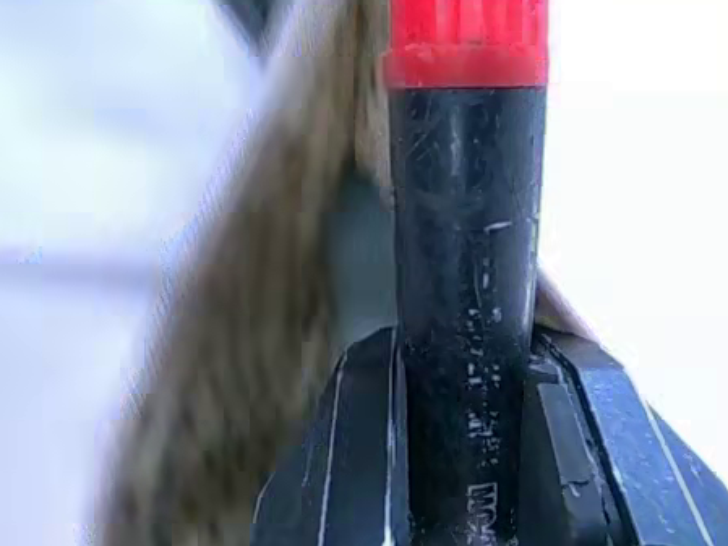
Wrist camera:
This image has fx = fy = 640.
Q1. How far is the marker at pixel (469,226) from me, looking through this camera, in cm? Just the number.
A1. 7

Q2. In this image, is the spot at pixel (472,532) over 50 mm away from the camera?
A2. Yes.

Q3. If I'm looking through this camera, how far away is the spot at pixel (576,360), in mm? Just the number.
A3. 75

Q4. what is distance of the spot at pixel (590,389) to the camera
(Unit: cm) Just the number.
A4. 7

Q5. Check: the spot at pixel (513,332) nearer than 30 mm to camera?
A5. No.

